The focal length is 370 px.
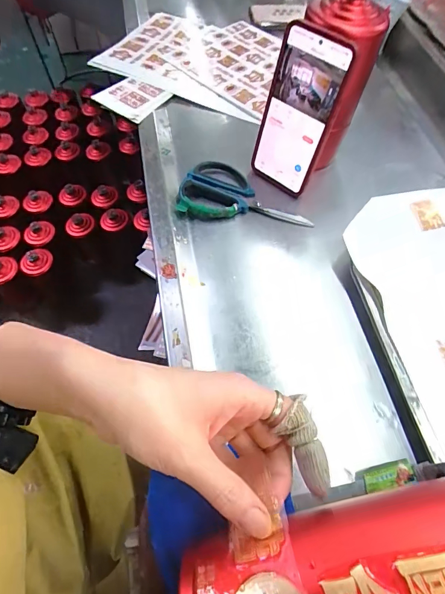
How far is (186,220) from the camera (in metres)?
0.441

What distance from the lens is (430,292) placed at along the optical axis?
39.4cm

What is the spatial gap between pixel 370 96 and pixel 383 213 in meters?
0.263

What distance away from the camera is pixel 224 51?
649 millimetres

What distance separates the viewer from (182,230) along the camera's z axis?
43.6 centimetres

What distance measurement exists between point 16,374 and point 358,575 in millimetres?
219

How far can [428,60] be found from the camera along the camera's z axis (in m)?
0.601

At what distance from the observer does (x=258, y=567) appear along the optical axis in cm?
18.8

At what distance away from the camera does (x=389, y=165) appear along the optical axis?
0.529 m

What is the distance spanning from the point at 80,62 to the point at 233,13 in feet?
3.259

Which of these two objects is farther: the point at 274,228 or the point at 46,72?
the point at 46,72

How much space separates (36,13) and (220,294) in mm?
1480

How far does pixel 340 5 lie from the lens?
1.222ft

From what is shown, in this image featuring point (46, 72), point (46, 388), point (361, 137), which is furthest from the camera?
point (46, 72)

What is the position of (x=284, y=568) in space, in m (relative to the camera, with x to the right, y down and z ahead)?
(0.031, 0.136, 0.185)

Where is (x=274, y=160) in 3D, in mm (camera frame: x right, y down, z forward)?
(65, -172, 466)

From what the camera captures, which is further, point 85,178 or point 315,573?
point 85,178

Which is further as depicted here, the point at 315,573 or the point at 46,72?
the point at 46,72

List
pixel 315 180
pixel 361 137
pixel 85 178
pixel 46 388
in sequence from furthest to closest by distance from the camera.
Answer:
pixel 85 178
pixel 361 137
pixel 315 180
pixel 46 388

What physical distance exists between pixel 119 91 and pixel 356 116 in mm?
354

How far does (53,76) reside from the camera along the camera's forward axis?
72.96 inches

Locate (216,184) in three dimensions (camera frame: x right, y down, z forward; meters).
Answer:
(-0.008, -0.140, 0.462)

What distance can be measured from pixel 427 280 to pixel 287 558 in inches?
12.59
